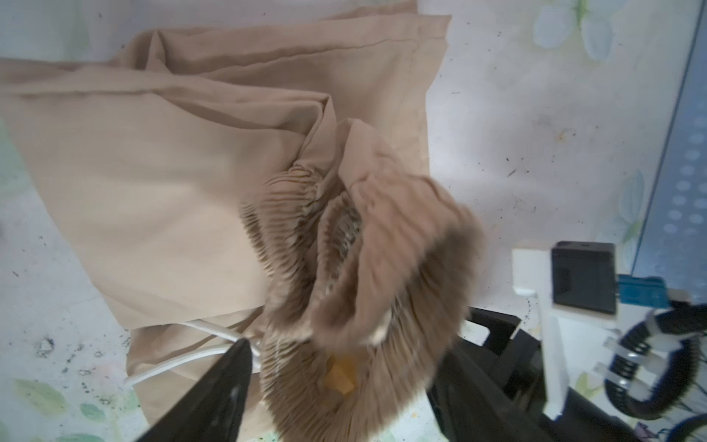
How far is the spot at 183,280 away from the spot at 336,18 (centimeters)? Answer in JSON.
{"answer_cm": 21.1}
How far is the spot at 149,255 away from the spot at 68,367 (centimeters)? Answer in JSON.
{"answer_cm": 13.6}
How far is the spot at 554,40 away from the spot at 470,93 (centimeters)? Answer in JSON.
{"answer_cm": 9.0}
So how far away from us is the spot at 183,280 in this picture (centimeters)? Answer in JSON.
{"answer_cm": 18.2}
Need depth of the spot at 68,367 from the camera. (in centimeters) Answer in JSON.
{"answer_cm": 20.6}
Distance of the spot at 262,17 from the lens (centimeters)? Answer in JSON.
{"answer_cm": 17.4}
